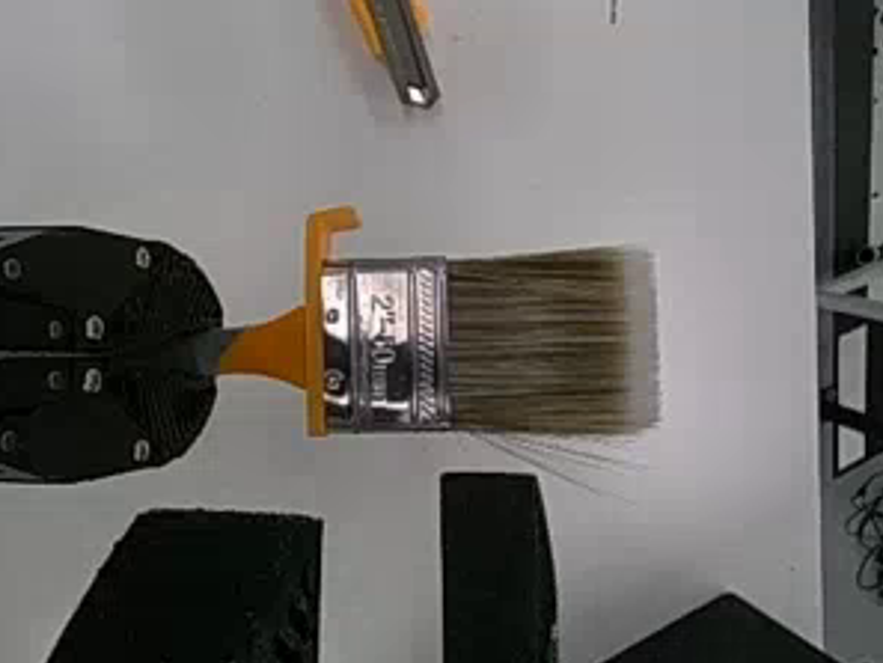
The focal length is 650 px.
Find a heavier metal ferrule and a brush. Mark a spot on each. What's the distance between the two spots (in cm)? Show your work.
Heavier metal ferrule: at (385, 295), depth ≈ 18.1 cm
Brush: at (495, 346), depth ≈ 17.9 cm
Gap across the image ≈ 3.4 cm
Depth gap = 18.1 - 17.9 = 0.2 cm
Straight-line distance = sqrt(gap across the image^2 + depth gap^2) = sqrt(3.4^2 + 0.2^2) = 3.4 cm
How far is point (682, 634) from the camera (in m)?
0.465
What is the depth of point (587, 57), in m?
0.337
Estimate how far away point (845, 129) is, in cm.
143.9
